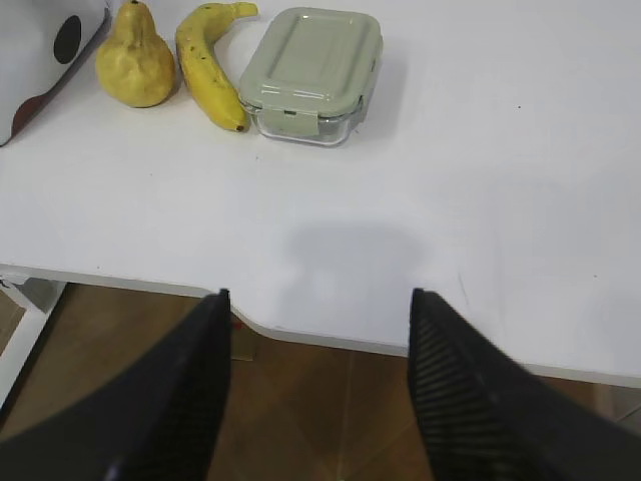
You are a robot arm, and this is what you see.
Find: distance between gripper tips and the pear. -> 0.39 m.
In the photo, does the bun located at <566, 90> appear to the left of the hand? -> Not in view.
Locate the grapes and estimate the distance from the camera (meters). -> Not visible.
